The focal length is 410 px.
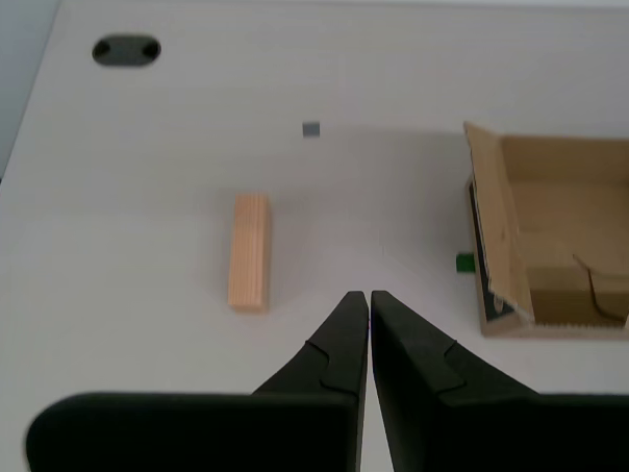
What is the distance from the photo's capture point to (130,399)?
3.6 centimetres

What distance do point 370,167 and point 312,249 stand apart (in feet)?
0.441

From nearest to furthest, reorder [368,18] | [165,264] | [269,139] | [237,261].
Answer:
[237,261], [165,264], [269,139], [368,18]

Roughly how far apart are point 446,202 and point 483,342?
0.563 ft

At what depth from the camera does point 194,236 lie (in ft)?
1.630

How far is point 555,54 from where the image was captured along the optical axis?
0.574 m

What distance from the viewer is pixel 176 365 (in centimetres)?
44.5

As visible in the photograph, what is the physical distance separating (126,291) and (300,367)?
0.462m

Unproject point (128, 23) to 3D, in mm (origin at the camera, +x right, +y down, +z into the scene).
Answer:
(-279, -319, 622)

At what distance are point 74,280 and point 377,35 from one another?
52.0 cm

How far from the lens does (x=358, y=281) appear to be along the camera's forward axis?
471 mm

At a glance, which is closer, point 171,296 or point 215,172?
point 171,296

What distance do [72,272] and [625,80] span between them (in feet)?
2.517

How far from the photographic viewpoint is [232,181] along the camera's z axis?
0.522 m

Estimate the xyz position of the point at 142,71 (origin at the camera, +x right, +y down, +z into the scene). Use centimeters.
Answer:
(-24.5, -23.4, 59.0)

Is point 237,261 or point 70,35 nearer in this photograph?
point 237,261

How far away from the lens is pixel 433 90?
56.2 centimetres

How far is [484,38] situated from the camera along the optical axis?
23.20 inches

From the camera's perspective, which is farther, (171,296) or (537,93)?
(537,93)

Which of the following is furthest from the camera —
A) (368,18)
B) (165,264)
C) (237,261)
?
(368,18)

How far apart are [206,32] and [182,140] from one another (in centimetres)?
18.5

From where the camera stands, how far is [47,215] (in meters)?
0.514

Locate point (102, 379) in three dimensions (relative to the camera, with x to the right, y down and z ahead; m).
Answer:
(-0.228, 0.155, 0.441)
